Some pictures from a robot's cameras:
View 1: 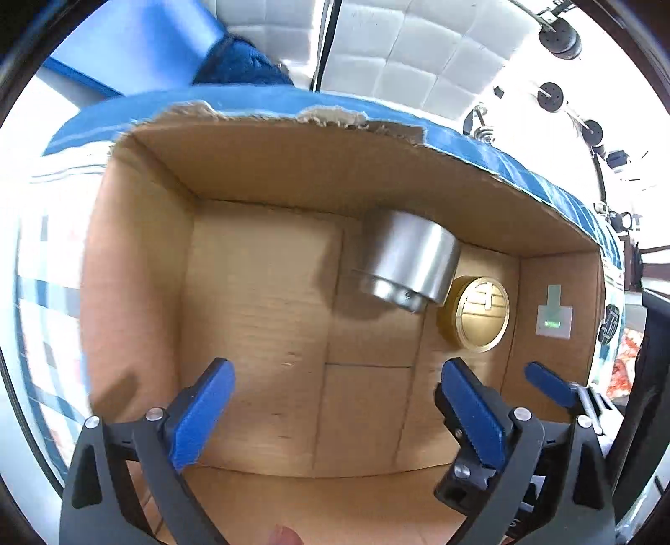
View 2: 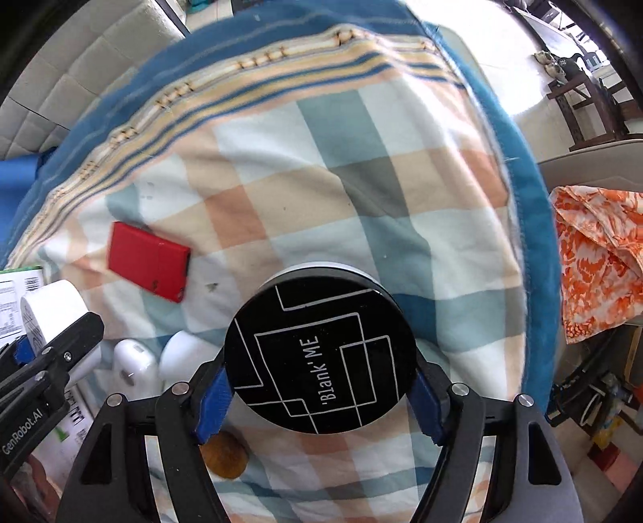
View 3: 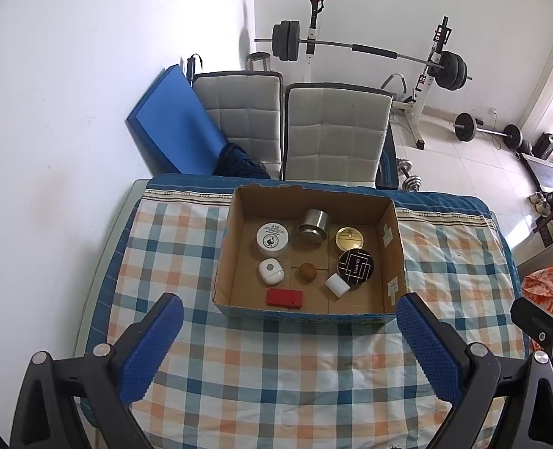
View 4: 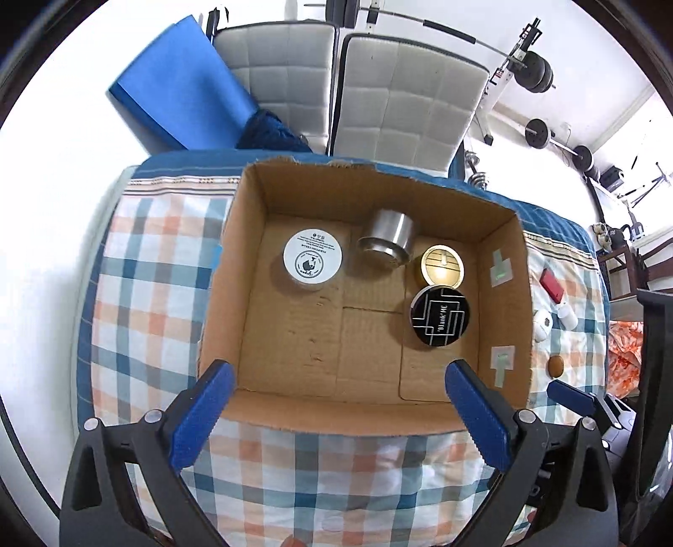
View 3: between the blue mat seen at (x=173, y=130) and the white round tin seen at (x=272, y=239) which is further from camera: The blue mat
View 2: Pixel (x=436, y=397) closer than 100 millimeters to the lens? Yes
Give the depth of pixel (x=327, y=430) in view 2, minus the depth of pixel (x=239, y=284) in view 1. -91 millimeters
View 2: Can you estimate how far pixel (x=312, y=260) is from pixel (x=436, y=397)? Approx. 74 millimeters
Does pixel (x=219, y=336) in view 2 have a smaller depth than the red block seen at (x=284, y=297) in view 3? Yes
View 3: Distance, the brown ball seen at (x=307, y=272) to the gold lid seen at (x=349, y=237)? Approx. 124 millimeters
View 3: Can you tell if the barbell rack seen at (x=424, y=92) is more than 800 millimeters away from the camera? Yes
